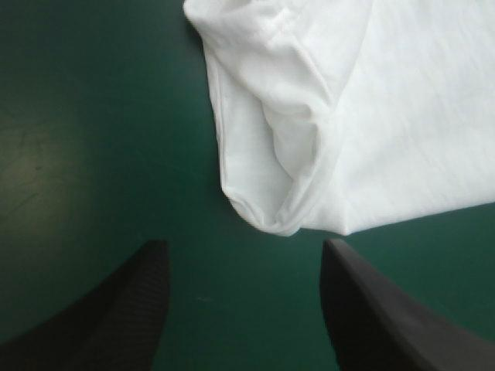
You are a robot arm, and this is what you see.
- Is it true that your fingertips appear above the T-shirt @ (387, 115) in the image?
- No.
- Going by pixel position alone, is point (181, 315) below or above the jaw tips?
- In the 2D image, point (181, 315) is below the jaw tips.
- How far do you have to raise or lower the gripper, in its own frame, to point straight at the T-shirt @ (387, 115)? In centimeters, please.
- It's 2.2 cm up in the gripper's frame.
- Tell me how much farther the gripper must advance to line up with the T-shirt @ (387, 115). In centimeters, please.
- Something like 11.0 cm.
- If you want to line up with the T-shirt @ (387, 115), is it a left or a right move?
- Easy: right.
